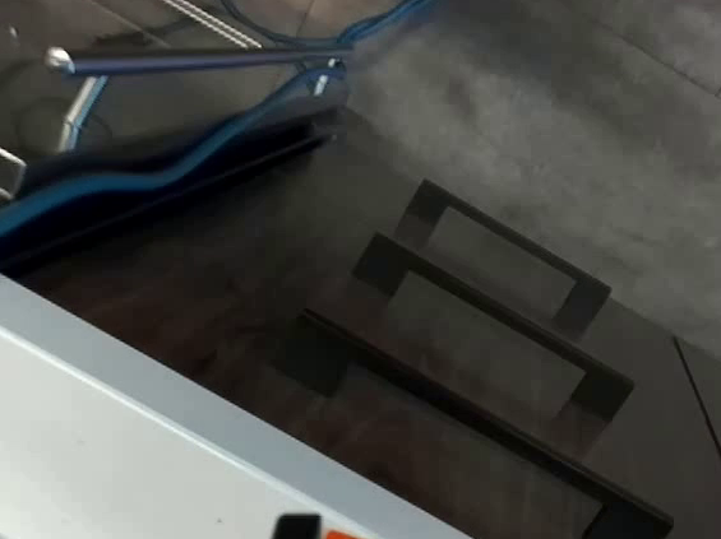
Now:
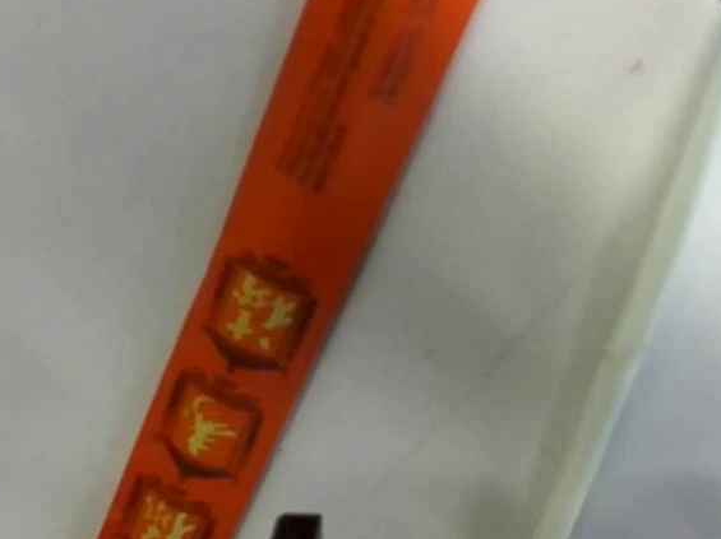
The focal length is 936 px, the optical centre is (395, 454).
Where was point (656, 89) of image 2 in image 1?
out of view
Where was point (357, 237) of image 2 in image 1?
out of view
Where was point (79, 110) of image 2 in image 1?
out of view
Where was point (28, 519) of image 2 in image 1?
out of view
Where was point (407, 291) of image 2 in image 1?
out of view
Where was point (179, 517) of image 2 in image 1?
out of view
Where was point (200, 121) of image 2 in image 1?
out of view
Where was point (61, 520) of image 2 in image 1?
out of view
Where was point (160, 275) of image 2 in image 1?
out of view
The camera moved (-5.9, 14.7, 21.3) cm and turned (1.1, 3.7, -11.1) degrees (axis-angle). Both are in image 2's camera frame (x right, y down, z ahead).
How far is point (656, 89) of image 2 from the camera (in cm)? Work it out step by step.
In image 1: out of view, so can't triangulate
Depth ≈ 16.8 cm
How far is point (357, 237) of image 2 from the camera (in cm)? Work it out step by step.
In image 1: out of view, so can't triangulate
Depth ≈ 18.2 cm
